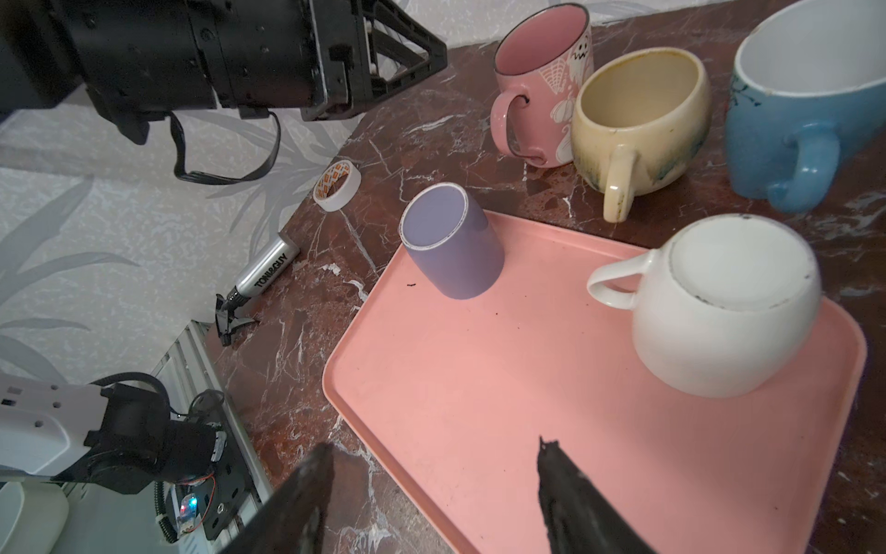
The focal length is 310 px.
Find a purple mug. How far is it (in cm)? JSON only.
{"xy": [447, 233], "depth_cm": 29.1}
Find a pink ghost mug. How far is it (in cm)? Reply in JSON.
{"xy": [546, 68], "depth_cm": 26.7}
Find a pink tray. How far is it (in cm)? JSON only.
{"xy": [453, 379], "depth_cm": 30.6}
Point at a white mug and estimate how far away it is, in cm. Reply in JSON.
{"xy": [724, 303], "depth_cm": 14.6}
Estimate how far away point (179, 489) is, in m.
0.427
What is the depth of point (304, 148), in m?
0.689
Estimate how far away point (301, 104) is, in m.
0.202
